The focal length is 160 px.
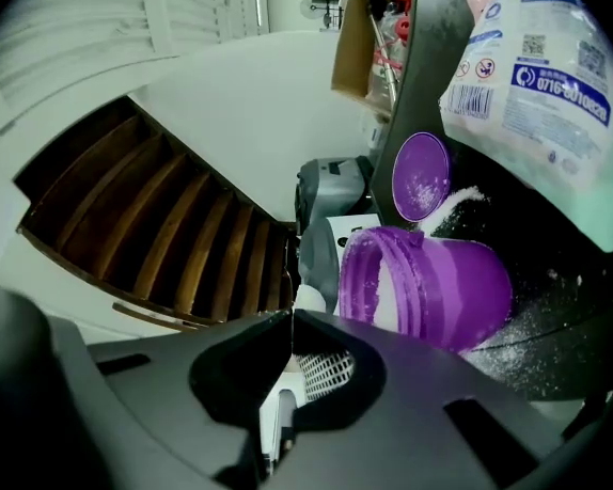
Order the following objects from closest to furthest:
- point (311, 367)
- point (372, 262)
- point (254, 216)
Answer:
point (311, 367)
point (372, 262)
point (254, 216)

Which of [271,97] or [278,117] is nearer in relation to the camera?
[271,97]

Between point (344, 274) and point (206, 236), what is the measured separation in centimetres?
118.7

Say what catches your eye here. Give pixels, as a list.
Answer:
- printed detergent bag (541, 73)

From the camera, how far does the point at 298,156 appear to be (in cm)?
120.8

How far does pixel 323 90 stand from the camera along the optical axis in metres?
0.812

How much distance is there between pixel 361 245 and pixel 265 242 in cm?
148.4

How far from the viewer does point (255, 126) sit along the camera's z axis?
98.0 cm

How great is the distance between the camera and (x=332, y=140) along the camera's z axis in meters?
1.106

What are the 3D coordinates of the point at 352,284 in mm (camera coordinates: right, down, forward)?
(71, 60, 240)

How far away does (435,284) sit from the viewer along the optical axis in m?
0.096

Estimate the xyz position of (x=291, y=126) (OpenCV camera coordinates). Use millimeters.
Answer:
(-104, -871, 1008)

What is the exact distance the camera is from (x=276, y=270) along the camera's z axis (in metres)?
1.681

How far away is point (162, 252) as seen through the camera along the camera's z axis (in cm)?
77.0

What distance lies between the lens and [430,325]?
92mm

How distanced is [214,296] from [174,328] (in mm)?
466

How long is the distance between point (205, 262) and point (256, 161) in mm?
902
